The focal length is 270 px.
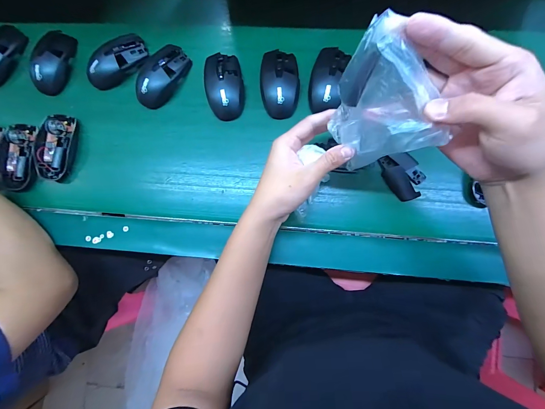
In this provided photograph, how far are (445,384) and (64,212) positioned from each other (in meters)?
0.529

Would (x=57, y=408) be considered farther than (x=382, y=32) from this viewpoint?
Yes

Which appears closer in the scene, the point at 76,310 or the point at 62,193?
the point at 62,193

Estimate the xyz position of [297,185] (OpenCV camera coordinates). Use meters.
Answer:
(0.028, -0.021, 0.291)

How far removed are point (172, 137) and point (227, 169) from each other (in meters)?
0.105

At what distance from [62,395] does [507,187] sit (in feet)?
5.234

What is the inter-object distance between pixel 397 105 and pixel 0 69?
603mm

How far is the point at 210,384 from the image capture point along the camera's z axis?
29.3cm

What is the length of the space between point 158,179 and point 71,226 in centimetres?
15.1

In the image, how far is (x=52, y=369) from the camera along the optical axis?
1.733 feet

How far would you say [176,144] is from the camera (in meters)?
0.421

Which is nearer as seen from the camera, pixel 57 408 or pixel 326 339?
pixel 326 339

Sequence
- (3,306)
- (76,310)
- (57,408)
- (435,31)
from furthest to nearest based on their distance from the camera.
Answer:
(57,408), (76,310), (3,306), (435,31)

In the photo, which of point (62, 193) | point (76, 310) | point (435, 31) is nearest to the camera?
point (435, 31)

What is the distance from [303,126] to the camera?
30.8 cm

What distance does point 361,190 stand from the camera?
0.393m

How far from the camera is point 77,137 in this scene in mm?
424

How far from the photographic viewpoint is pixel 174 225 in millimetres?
409

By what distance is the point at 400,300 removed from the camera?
481 mm

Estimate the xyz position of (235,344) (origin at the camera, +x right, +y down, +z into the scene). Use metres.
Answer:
(-0.046, 0.170, 0.325)

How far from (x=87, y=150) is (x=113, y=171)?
5.4 centimetres

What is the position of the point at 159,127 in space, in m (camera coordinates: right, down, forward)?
(-0.180, -0.122, 0.425)

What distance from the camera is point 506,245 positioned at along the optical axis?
0.268 metres
